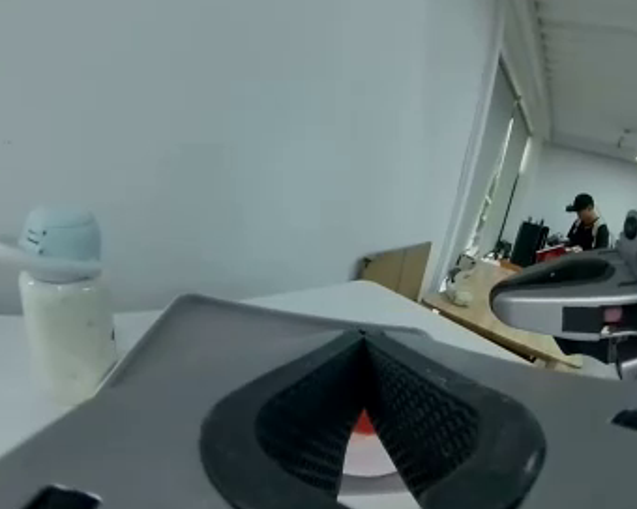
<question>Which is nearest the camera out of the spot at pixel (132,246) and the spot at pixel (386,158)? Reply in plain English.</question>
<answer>In the comparison between the spot at pixel (132,246) and the spot at pixel (386,158), the closer to the camera is the spot at pixel (132,246).</answer>
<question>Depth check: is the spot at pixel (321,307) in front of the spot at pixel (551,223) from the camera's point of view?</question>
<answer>yes</answer>
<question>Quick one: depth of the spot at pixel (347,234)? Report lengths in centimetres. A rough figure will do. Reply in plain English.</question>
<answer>Relative to the camera, the spot at pixel (347,234) sits at a depth of 87 cm.</answer>
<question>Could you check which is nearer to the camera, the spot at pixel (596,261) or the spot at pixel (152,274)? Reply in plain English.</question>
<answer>Between the spot at pixel (596,261) and the spot at pixel (152,274), the lens is nearest to the spot at pixel (596,261).</answer>
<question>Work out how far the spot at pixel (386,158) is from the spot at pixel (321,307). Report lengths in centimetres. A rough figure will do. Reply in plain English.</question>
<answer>The distance of the spot at pixel (386,158) from the spot at pixel (321,307) is about 57 cm.</answer>
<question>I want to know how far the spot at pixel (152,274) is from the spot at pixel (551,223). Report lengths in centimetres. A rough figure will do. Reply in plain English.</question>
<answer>Going straight from the spot at pixel (152,274) to the spot at pixel (551,223) covers 483 cm.</answer>
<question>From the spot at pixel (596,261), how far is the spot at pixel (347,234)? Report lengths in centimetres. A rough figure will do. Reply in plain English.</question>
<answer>The estimated distance from the spot at pixel (347,234) to the spot at pixel (596,261) is 73 cm.</answer>
